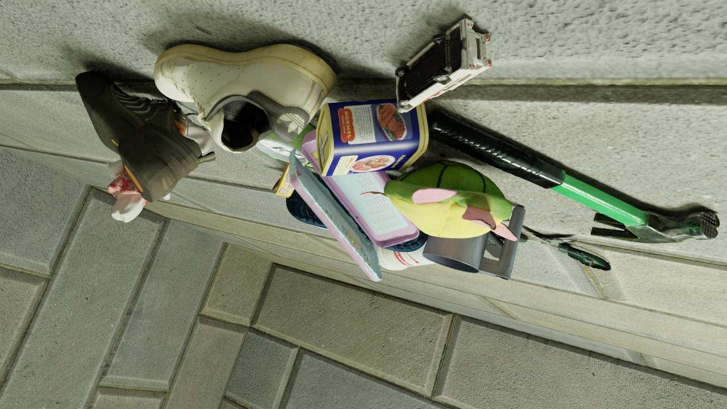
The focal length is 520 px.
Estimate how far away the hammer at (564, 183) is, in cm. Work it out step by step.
Edge pixels: (429, 132), (711, 239)
True size across the line of sight ≈ 32.4 cm
Size in pixels = sqrt((711 - 429)^2 + (239 - 132)^2) = 302 px
Depth = focal length * true size / size in pixels = 520 * 32.4 / 302 = 55.8 cm
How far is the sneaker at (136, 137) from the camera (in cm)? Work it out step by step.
Edge pixels: (83, 72), (171, 190)
True size across the line of sight ≈ 20.7 cm
Size in pixels = sqrt((171 - 83)^2 + (190 - 72)^2) = 147 px
Depth = focal length * true size / size in pixels = 520 * 20.7 / 147 = 73.2 cm
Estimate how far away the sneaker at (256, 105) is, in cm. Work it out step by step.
Edge pixels: (154, 82), (336, 79)
True size across the line of sight ≈ 18.9 cm
Size in pixels = sqrt((336 - 154)^2 + (82 - 79)^2) = 182 px
Depth = focal length * true size / size in pixels = 520 * 18.9 / 182 = 54.0 cm
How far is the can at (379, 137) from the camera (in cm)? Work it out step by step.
Edge pixels: (316, 140), (428, 131)
True size across the line of sight ≈ 11.4 cm
Size in pixels = sqrt((428 - 316)^2 + (140 - 131)^2) = 112 px
Depth = focal length * true size / size in pixels = 520 * 11.4 / 112 = 52.9 cm
